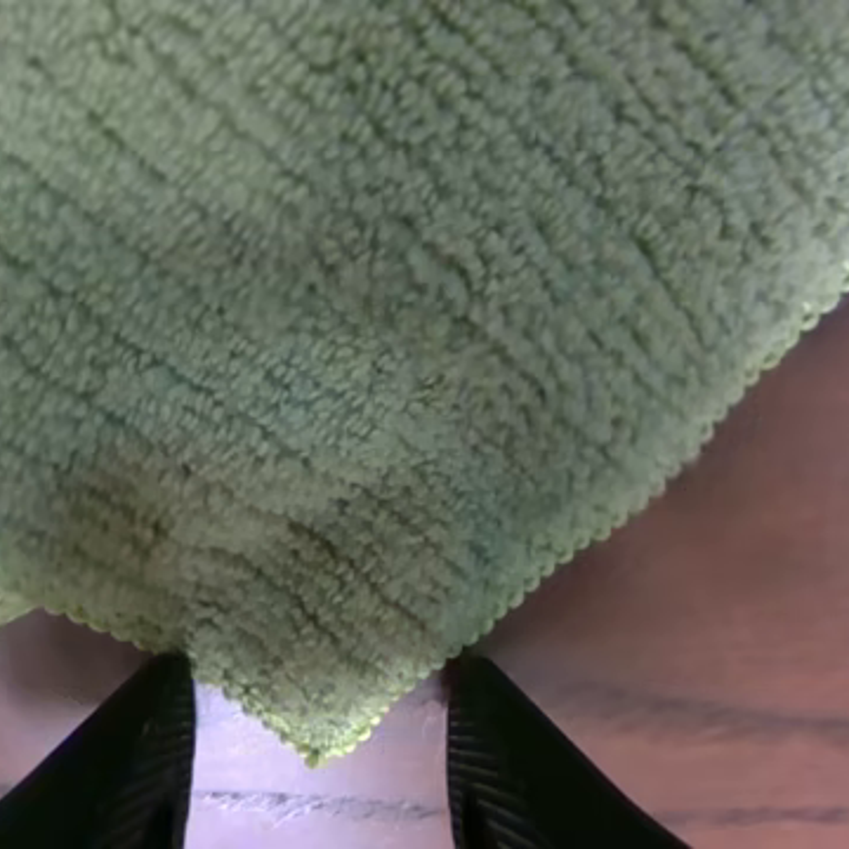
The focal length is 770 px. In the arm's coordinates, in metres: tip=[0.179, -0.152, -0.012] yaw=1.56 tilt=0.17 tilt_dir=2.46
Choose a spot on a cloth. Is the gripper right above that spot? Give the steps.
Cloth: at (180, 319)
Spot straight below the gripper: (306, 692)
Gap right in the image ≈ -0.014 m
Gap up in the image ≈ 0.048 m
Image right, in the arm's axes = (cos(yaw), sin(yaw)) = (cos(1.56), sin(1.56)) = (0.011, 1.000)
Image up, in the arm's axes = (-sin(yaw), cos(yaw)) = (-1.000, 0.011)
Move = gap right × image right + gap up × image up = -0.014 × (0.011, 1.000) + 0.048 × (-1.000, 0.011) = (-0.048, -0.013) m
New position = tip + move = (0.179, -0.152) + (-0.048, -0.013) = (0.131, -0.165) m
Distance to move = √((-0.048)² + (-0.013)²) = 0.050 m
Lined up (within 0.02 m)? 0.050 ≥ 0.02, so no
